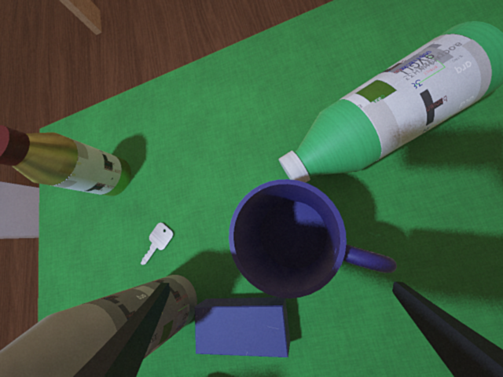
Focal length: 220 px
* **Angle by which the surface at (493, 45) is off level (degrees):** 15
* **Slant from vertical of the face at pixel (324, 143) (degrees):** 63
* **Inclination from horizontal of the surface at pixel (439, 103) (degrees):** 44
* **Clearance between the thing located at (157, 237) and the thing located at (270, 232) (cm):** 9.5
